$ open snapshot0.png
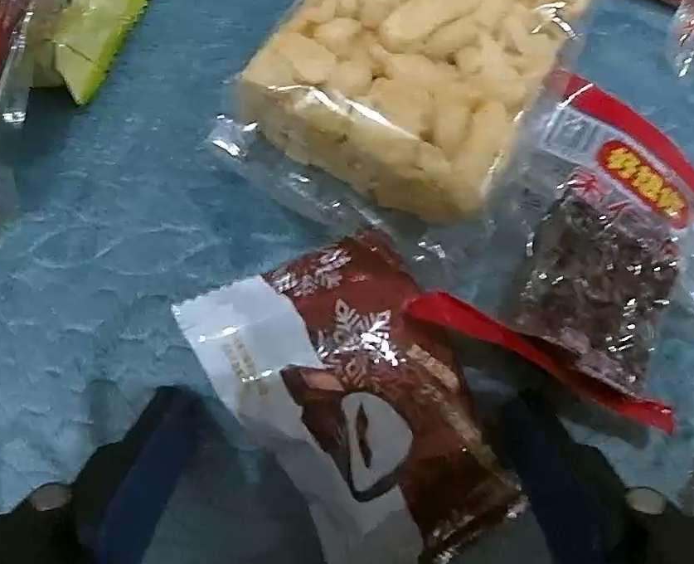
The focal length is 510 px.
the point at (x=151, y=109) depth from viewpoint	0.105m.
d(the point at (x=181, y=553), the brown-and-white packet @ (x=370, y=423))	0.049m.
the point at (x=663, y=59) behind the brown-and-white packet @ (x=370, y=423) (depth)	0.027m.
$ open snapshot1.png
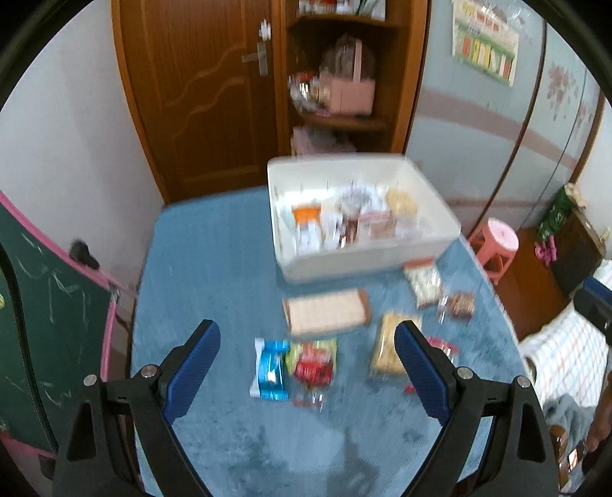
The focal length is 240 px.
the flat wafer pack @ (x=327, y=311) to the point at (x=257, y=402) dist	0.164m.
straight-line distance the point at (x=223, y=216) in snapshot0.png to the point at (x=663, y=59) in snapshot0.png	0.132m.
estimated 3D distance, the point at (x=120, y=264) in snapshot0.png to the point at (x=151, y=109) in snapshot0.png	0.036m.
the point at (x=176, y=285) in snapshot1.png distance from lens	0.372m.
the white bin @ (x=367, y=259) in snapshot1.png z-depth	0.347m.
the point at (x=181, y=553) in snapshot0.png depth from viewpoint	0.092m.
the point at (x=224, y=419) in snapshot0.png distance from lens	0.097m.
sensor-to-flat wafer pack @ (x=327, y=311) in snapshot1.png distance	0.334m.
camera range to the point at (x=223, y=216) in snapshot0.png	0.103m.
